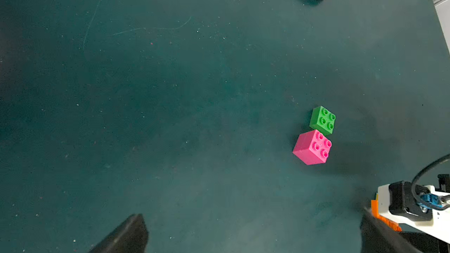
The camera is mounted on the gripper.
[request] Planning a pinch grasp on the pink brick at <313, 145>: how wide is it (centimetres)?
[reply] 4.5 centimetres
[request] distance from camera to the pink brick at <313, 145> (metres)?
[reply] 0.315 metres
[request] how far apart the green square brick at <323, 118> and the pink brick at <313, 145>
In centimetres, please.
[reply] 6.1 centimetres
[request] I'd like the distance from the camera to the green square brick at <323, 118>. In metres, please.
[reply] 0.362 metres
